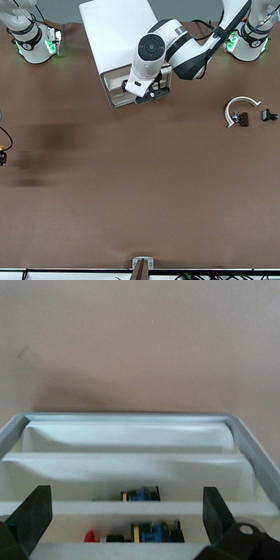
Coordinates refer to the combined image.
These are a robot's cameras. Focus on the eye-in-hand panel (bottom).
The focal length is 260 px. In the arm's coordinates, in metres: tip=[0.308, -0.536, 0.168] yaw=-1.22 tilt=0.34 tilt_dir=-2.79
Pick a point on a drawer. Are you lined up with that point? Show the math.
Drawer: at (129, 441)
Where the gripper would land: (135, 396)
Offset right in the image ≈ -0.009 m
Offset up in the image ≈ -0.052 m
Image right, in the arm's axes = (cos(yaw), sin(yaw)) = (cos(-1.22), sin(-1.22)) = (0.344, -0.939)
Image up, in the arm's axes = (-sin(yaw), cos(yaw)) = (0.939, 0.344)
Move = offset right · image right + offset up · image up = -0.009 · (0.344, -0.939) + (-0.052) · (0.939, 0.344) = (-0.052, -0.009) m
Target = tip + move = (0.308, -0.536) + (-0.052, -0.009) = (0.256, -0.545) m
Distance to move = √((-0.052)² + (-0.009)²) = 0.053 m
Lined up (within 0.02 m)? 0.053 ≥ 0.02, so no
